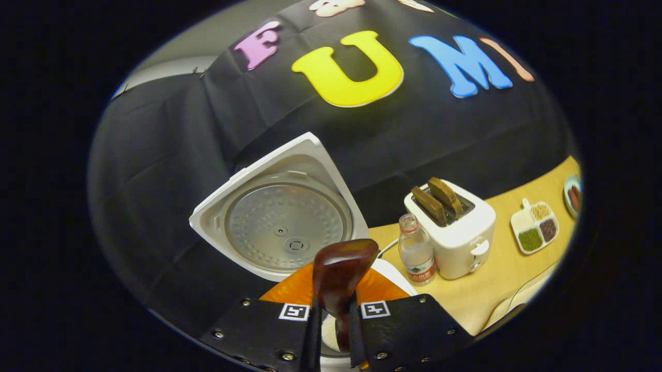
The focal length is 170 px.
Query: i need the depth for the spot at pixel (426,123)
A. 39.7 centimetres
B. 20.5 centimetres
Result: A
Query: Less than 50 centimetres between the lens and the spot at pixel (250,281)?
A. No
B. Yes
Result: A
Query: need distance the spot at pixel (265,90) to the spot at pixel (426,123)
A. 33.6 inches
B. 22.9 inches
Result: B
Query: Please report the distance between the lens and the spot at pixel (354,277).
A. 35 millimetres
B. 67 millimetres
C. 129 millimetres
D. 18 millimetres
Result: B
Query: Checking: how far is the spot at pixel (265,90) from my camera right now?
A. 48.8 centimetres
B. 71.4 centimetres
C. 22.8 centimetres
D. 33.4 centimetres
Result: A
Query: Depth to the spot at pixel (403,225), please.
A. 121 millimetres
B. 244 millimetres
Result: B
